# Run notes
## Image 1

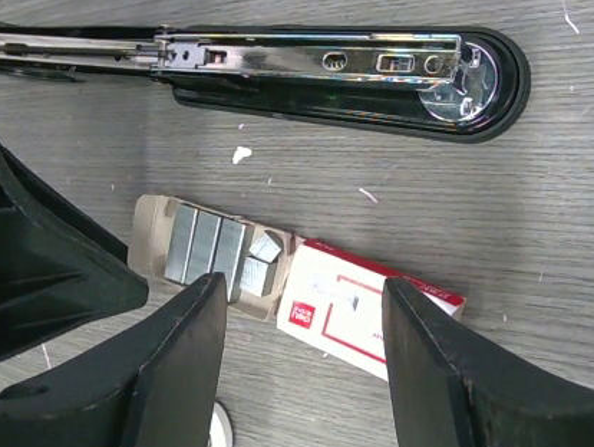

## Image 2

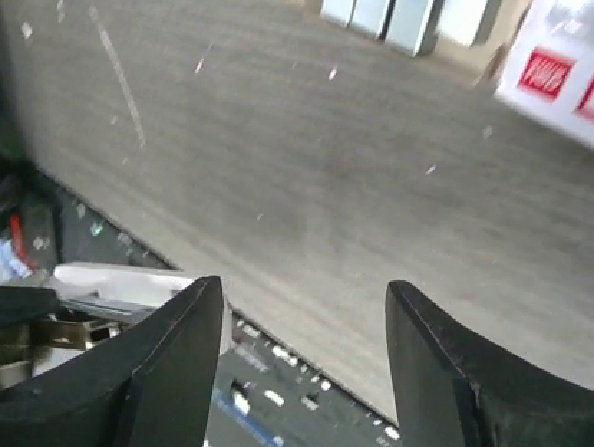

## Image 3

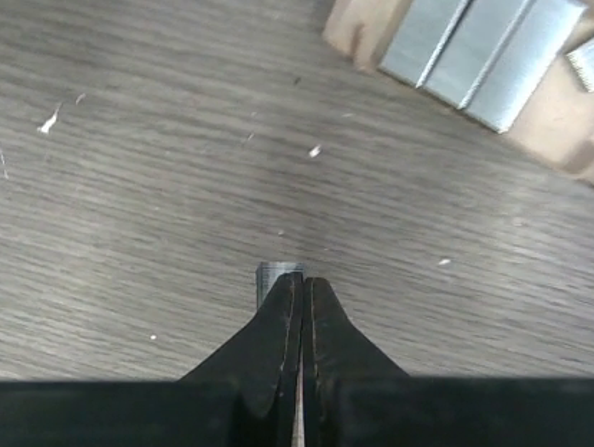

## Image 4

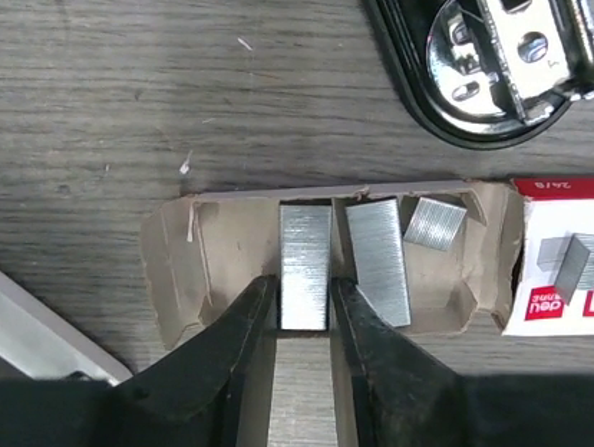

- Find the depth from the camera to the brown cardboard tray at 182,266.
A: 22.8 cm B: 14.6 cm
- B
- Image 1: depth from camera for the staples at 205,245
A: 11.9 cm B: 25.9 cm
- B
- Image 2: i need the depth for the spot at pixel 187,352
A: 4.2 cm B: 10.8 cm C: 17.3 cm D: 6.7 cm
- B
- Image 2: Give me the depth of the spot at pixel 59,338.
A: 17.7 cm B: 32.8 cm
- A
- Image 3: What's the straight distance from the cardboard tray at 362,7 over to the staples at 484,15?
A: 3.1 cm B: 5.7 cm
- A
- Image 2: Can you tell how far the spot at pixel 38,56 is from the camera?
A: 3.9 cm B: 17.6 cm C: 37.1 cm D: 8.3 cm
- C
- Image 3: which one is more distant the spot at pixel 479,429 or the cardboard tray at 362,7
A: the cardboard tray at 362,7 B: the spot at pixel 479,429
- A
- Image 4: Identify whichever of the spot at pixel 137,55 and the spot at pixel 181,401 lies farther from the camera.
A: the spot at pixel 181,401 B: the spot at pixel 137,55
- B
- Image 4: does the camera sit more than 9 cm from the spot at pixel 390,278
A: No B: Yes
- B
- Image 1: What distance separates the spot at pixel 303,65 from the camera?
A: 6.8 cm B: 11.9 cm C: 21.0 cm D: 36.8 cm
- C
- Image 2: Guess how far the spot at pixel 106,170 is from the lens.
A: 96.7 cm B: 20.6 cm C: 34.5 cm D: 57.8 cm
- C
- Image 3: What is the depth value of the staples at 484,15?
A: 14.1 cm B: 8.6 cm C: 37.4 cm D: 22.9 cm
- A
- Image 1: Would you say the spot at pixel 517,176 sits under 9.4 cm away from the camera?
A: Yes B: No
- B
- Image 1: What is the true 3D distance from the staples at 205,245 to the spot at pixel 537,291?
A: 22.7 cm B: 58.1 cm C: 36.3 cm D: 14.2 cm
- D
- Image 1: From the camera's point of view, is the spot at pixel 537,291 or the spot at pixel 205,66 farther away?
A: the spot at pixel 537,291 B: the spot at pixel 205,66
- B
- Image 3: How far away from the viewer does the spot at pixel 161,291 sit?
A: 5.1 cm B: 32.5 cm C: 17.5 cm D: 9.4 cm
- C
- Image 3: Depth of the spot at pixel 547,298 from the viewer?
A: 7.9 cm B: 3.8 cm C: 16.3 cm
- C
